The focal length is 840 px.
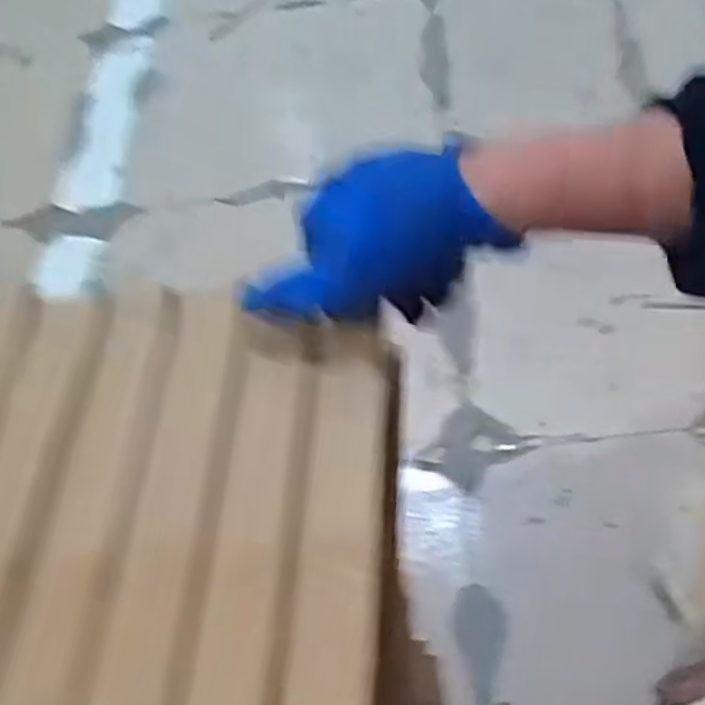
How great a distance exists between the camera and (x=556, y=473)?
0.90 metres

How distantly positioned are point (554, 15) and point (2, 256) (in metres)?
0.92

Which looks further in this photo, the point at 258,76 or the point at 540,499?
the point at 258,76

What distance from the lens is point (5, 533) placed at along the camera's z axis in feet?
1.34

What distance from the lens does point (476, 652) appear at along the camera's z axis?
2.641 ft

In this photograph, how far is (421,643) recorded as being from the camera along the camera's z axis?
2.642 ft

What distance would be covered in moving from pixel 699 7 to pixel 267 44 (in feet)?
2.30

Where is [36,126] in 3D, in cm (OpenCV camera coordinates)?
(-55.2, -39.1, 170.5)

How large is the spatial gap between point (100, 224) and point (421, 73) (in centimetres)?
53.2

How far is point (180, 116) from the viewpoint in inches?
55.76

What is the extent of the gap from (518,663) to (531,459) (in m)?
0.23

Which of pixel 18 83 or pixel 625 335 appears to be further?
pixel 18 83

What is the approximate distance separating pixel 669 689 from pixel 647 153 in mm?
547

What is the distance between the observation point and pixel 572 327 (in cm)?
100.4

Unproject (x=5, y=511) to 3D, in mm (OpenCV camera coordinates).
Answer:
(-159, 76, 414)

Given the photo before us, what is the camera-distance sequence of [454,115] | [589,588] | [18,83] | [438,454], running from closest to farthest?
[589,588], [438,454], [454,115], [18,83]

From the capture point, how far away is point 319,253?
17.82 inches

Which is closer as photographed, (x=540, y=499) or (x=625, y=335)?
(x=540, y=499)

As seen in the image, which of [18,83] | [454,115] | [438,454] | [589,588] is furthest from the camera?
[18,83]

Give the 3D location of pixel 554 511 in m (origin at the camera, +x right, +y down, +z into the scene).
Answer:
(0.219, 0.171, 0.882)

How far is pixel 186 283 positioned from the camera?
129.0 centimetres

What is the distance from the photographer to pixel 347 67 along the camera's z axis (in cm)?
143.2

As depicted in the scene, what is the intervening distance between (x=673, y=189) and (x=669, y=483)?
0.58 meters
